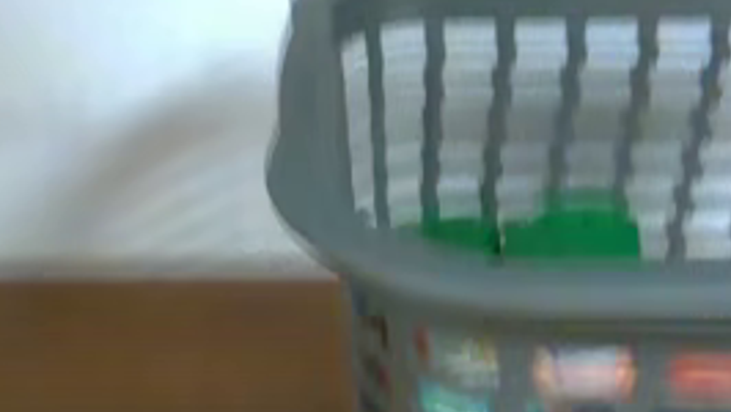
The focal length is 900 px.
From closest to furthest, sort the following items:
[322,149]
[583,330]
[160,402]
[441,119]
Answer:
[583,330]
[322,149]
[441,119]
[160,402]

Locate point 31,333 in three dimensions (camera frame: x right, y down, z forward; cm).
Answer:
(-24.4, 9.3, 62.2)

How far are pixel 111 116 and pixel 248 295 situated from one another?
0.170 meters

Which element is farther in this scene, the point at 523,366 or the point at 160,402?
the point at 160,402

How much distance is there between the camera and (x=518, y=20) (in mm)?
486

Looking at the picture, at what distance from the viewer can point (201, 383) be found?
0.589 meters

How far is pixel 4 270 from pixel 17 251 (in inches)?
0.78

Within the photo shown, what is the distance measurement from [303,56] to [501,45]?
144mm

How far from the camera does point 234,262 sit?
2.348ft

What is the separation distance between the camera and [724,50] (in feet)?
1.674

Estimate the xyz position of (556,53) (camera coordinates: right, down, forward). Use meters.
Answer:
(0.102, -0.083, 0.517)

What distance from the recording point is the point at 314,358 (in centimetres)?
61.9

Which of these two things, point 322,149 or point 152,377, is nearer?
point 322,149

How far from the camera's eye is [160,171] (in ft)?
2.203

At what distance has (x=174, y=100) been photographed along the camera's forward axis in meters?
0.642

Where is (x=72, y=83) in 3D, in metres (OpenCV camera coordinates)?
(-0.214, -0.089, 0.630)

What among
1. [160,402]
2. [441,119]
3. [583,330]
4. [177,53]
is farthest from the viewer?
[177,53]

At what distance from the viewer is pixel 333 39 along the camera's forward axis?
0.433 metres

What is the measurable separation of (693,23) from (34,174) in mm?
461

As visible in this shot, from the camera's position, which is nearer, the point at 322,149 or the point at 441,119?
the point at 322,149

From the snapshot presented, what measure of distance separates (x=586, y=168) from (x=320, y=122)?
0.867 feet

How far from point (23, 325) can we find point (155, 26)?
0.240m

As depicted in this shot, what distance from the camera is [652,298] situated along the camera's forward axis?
0.814 ft
